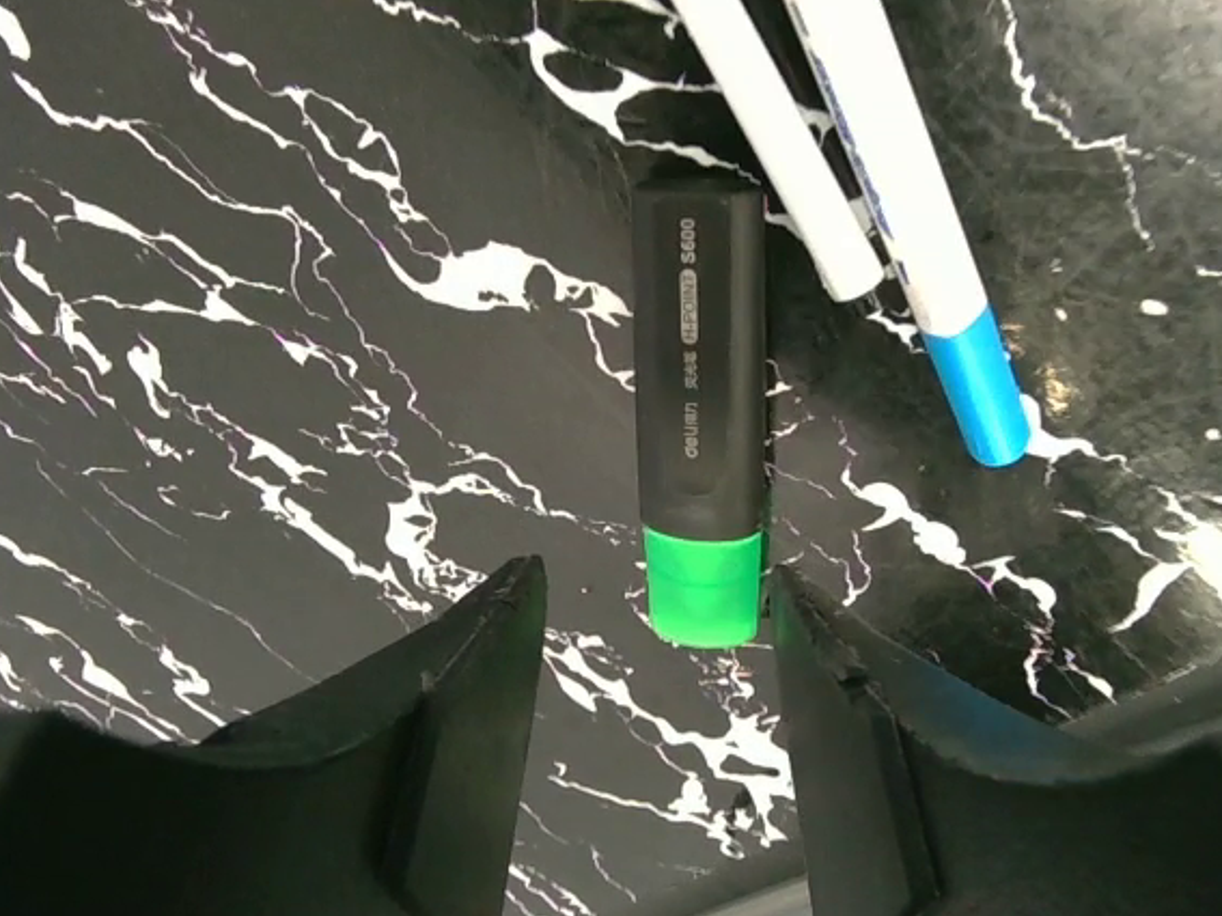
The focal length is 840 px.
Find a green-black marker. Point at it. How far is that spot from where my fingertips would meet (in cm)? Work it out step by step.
Where the fingertips would meet: pixel (658, 572), depth ≈ 14.9 cm
Green-black marker: pixel (697, 227), depth ≈ 14.9 cm
Forward = object depth − fingertip depth = 14.9 − 14.9 = 0.0 cm
Right of the fingertips ≈ 0.7 cm
Down from the fingertips ≈ -6.1 cm
Distance = √(forward² + right² + down²) = √(0.0² + 0.7² + (-6.1)²) = 6.1 cm
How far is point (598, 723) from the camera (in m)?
0.25
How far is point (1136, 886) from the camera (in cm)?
4.2
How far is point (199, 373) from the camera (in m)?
0.21
